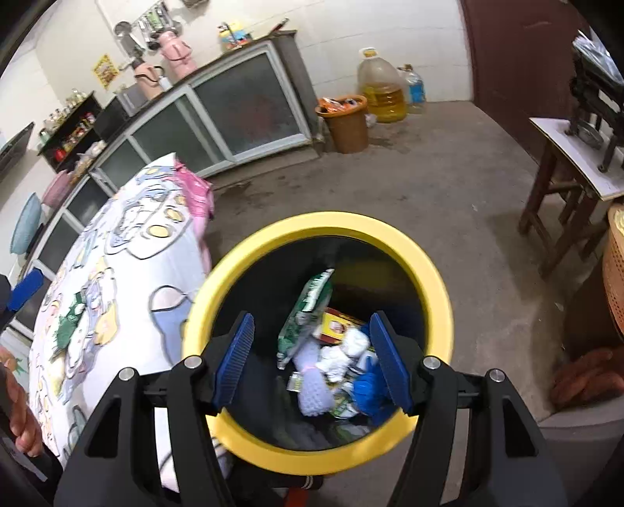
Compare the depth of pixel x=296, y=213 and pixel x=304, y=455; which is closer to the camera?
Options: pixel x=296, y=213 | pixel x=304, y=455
pixel x=304, y=455
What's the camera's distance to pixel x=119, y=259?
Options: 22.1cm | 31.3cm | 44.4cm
31.3cm
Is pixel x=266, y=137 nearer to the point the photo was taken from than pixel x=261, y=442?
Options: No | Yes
No
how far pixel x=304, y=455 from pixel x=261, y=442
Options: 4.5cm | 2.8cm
4.5cm
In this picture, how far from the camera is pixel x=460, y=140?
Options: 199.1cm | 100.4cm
100.4cm
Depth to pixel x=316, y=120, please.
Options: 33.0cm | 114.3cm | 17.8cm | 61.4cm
114.3cm
